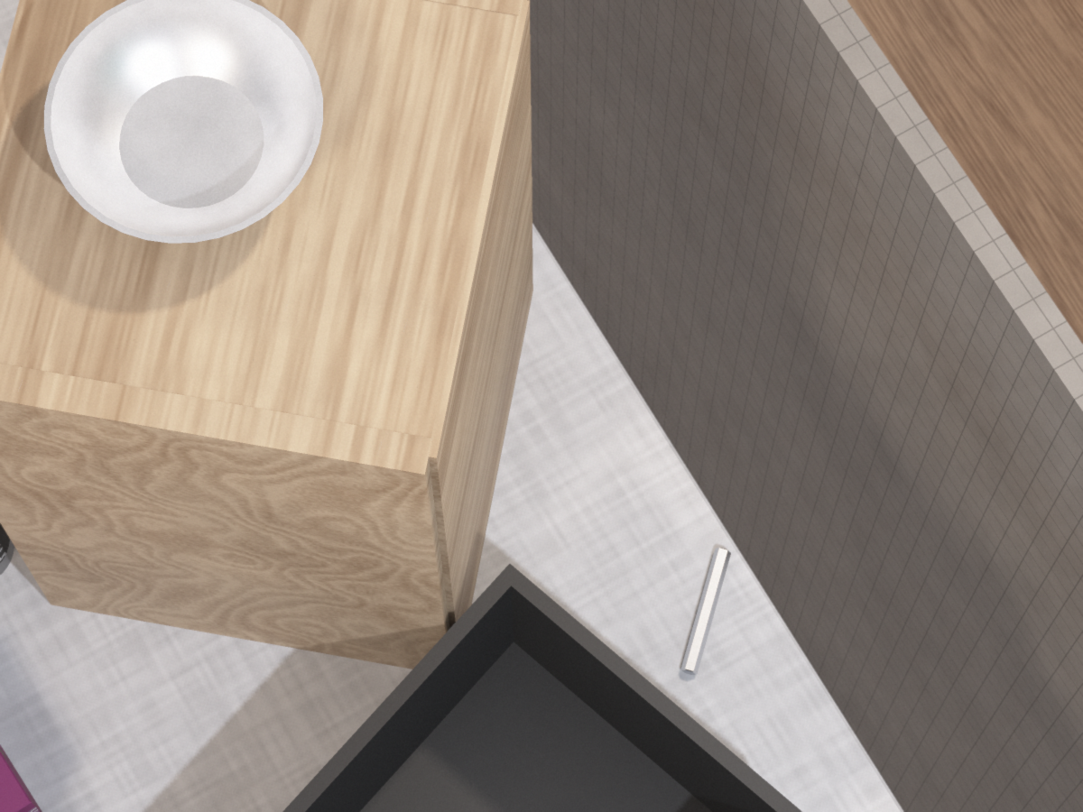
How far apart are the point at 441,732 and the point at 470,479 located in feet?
0.629

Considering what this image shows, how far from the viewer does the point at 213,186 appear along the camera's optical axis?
1.316 m

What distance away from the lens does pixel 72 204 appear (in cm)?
131.8

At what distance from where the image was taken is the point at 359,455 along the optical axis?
1280mm

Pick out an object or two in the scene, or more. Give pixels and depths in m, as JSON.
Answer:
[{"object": "bowl", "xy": [183, 117], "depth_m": 1.327}]

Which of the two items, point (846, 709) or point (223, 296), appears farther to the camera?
point (846, 709)

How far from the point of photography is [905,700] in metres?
2.195

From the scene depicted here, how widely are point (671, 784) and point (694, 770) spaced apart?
0.060 metres

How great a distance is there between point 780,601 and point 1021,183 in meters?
0.476

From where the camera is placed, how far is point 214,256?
1.310m

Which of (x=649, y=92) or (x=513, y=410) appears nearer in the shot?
(x=513, y=410)

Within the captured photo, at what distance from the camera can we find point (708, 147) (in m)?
1.917

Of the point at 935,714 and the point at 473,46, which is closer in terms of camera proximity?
the point at 473,46

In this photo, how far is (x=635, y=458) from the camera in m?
1.666

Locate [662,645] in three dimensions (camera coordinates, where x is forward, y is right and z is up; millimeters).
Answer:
(1632, 66, -131)

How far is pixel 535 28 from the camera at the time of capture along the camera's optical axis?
7.169ft

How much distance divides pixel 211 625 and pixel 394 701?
0.525ft

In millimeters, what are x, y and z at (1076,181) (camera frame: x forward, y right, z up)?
(2640, 472, 198)
